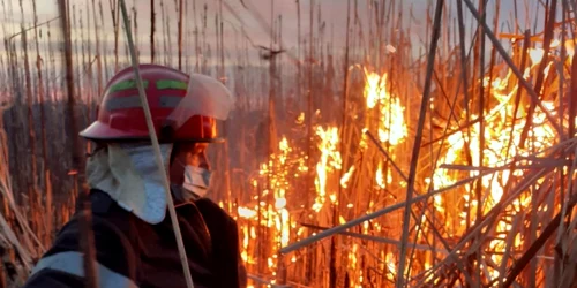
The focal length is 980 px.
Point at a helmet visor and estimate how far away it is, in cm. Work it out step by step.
Location: (202, 100)
Opposite edges: (167, 118), (229, 90)
Span in pixels = √((229 - 167)² + (118 - 90)²) = 68 px
Physical span ≈ 16.3 cm
Distance = focal length × physical span / span in pixels = 980 × 16.3 / 68 = 234.9 cm
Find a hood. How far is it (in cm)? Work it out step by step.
Location: (132, 177)
Opposite edges: (98, 151), (165, 206)
Span in pixels = √((165 - 98)² + (206 - 151)²) = 87 px
Physical span ≈ 19.7 cm
Distance = focal length × physical span / span in pixels = 980 × 19.7 / 87 = 221.9 cm
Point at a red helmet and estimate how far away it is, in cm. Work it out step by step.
Location: (165, 104)
Opposite edges: (80, 133), (231, 101)
Span in pixels = √((231 - 80)² + (133 - 101)²) = 154 px
Physical span ≈ 36.8 cm
Distance = focal length × physical span / span in pixels = 980 × 36.8 / 154 = 234.2 cm
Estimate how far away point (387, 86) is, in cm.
341.7
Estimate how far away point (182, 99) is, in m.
2.353
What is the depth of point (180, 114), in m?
2.331
